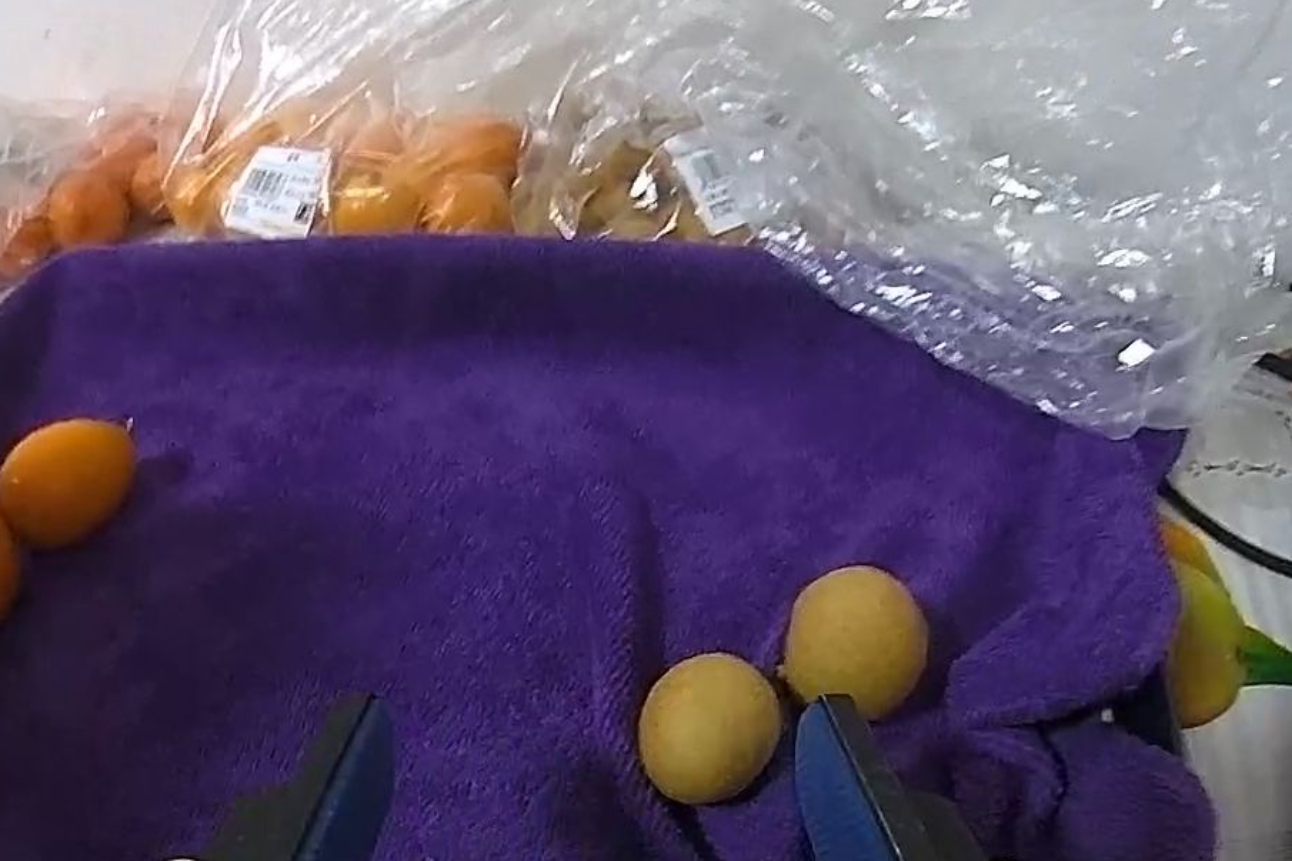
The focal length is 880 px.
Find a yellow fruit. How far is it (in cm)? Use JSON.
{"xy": [711, 726], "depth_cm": 13.9}
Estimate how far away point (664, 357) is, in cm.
23.2
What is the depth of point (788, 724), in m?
0.15
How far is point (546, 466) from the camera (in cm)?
21.4
